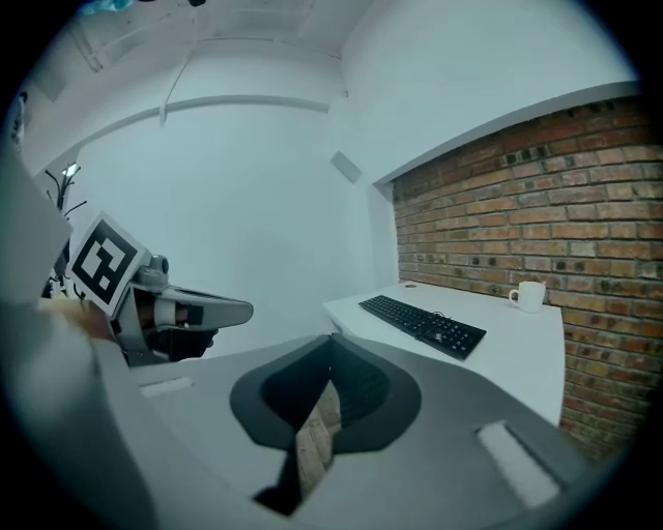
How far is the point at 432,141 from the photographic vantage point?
51.3 centimetres

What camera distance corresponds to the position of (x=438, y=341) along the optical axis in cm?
30.2

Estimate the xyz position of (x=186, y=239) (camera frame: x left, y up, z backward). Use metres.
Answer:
(0.791, 0.110, -0.680)

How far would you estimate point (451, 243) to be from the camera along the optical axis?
26.01 inches

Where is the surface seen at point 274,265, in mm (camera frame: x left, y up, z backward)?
(326, -34, -868)

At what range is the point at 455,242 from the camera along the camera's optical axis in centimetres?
63.9

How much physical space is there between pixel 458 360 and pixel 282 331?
0.894 metres

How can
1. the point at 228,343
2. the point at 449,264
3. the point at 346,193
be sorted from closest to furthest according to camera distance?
1. the point at 449,264
2. the point at 228,343
3. the point at 346,193

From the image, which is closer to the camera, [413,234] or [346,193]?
[413,234]

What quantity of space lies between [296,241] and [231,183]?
0.516 m

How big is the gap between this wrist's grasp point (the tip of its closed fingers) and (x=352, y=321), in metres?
0.452

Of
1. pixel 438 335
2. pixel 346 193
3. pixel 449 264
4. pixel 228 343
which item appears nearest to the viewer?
pixel 438 335

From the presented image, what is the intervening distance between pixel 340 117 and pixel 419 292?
51.15 inches

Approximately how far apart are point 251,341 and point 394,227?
116.9 cm

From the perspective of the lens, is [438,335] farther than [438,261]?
No

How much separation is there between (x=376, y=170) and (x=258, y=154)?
0.734 m

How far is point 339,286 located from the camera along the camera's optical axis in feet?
3.345

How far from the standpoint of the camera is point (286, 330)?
0.902 m

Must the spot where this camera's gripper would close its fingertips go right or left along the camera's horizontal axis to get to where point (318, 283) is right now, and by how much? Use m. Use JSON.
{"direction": "left", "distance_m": 0.070}

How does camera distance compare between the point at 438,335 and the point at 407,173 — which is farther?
the point at 407,173

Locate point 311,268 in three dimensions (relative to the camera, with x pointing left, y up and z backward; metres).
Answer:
(0.119, -0.055, -0.950)

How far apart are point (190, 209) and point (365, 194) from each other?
3.436ft

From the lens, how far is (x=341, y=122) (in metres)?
0.930

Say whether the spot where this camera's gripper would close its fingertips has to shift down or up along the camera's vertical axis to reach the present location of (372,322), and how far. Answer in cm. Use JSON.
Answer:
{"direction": "down", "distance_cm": 15.7}

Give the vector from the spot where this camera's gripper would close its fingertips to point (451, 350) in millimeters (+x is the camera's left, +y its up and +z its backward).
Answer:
(-269, -145, -157)

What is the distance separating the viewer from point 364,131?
87.4cm

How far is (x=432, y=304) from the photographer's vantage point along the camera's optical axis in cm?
54.8
